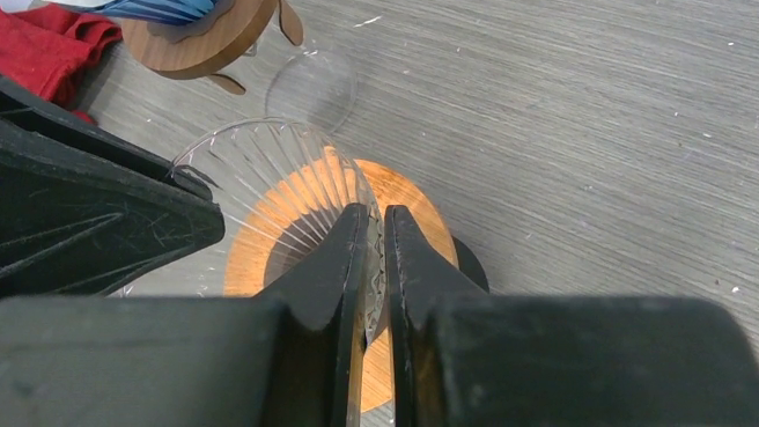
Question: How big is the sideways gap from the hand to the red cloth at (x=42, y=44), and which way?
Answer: Approximately 309 millimeters to the left.

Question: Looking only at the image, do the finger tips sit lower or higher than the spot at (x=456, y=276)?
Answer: In the image, the finger tips appear higher than the spot at (x=456, y=276).

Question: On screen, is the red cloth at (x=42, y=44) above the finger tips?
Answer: Yes.

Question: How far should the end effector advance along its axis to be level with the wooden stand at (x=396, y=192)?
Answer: 32 millimeters from the fingertips.

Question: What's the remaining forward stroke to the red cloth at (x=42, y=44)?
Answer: The red cloth at (x=42, y=44): 287 millimeters.

